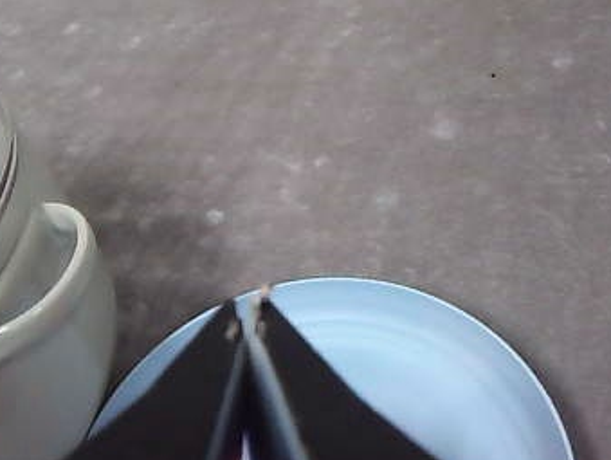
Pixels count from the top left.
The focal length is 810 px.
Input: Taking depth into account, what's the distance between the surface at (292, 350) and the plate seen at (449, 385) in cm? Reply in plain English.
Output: Approximately 26.3 centimeters.
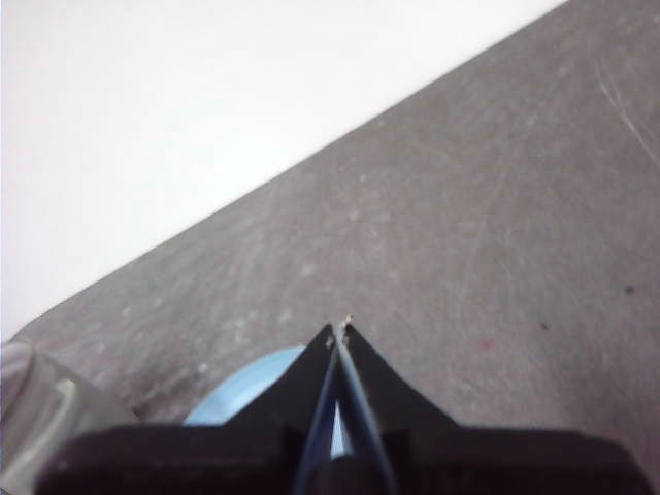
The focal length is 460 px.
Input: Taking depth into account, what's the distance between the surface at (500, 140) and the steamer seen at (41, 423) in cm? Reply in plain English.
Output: Approximately 46.4 centimeters.
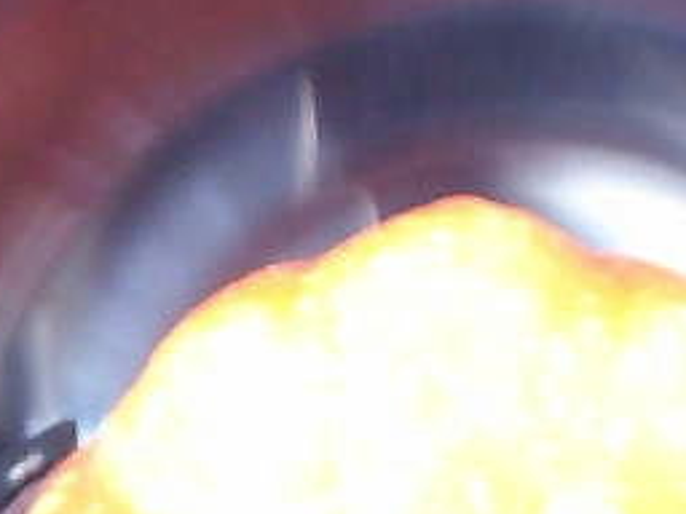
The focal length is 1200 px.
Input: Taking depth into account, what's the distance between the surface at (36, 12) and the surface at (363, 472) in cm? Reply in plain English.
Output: Approximately 9.3 centimeters.
